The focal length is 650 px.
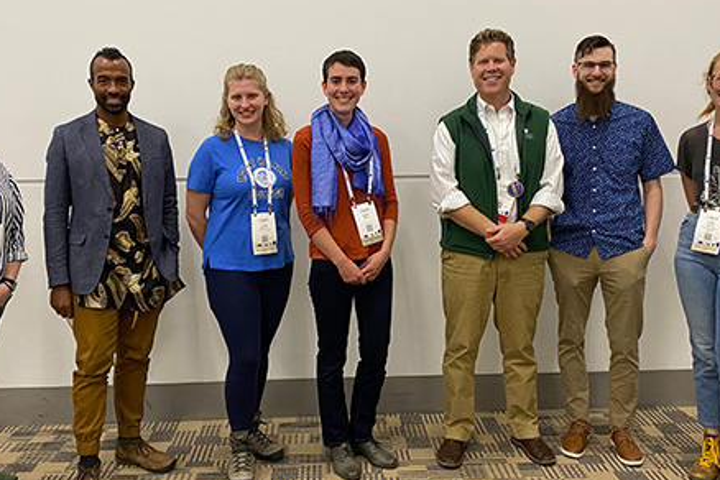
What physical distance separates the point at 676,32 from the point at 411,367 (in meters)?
2.17

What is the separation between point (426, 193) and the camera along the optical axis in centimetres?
335

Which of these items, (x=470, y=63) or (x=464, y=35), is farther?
(x=464, y=35)

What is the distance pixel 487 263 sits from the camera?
8.89ft

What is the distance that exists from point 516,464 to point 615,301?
811 mm

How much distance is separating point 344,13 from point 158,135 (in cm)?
120

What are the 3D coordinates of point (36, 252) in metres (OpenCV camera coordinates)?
(-1.65, 0.06, 3.28)

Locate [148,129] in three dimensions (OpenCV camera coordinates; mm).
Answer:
(-839, -440, 2576)

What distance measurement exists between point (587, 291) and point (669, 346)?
3.20 feet

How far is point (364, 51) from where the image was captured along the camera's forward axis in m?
3.27

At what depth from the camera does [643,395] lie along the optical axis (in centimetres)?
348

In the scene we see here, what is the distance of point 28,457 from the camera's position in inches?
114

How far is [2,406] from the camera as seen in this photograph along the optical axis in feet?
10.8

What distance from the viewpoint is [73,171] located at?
243 centimetres

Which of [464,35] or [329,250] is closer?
[329,250]

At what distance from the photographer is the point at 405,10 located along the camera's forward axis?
129 inches

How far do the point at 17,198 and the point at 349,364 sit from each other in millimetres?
1764

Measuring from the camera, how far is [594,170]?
278 centimetres

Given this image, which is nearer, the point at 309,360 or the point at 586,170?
the point at 586,170

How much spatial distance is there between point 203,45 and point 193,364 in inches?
63.5

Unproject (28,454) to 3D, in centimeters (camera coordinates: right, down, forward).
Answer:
(-152, 99, 293)
